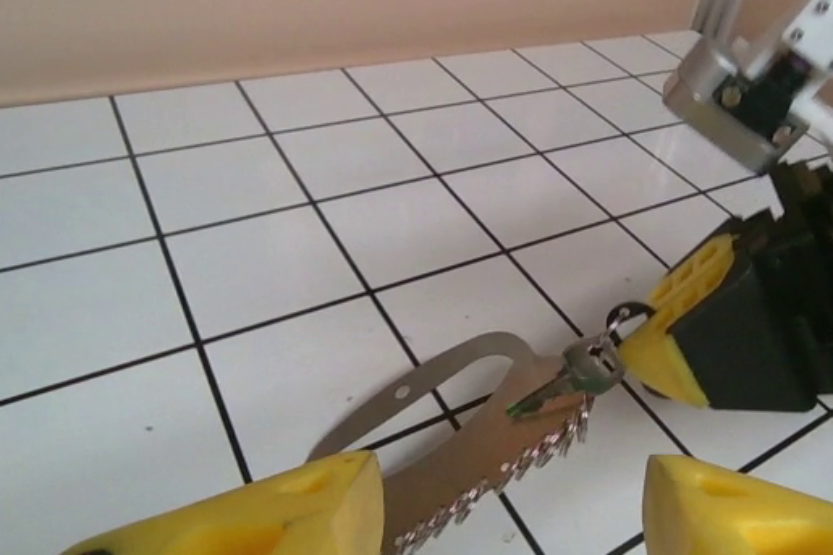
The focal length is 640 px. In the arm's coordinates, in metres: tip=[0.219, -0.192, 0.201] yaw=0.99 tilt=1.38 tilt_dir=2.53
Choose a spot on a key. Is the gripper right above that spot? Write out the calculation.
Key: pixel (579, 374)
Where the gripper would land: below the image
Offset right in the image ≈ 0.046 m
Offset up in the image ≈ 0.118 m
Image right, in the arm's axes = (cos(yaw), sin(yaw)) = (cos(0.99), sin(0.99)) = (0.549, 0.836)
Image up, in the arm's axes = (-sin(yaw), cos(yaw)) = (-0.836, 0.549)
Move = offset right × image right + offset up × image up = 0.046 × (0.549, 0.836) + 0.118 × (-0.836, 0.549) = (-0.073, 0.103) m
Target = tip + move = (0.219, -0.192) + (-0.073, 0.103) = (0.146, -0.089) m
Length of the move = √((-0.073)² + 0.103²) = 0.126 m
Lined up (within 0.02 m)? 0.126 ≥ 0.02, so no
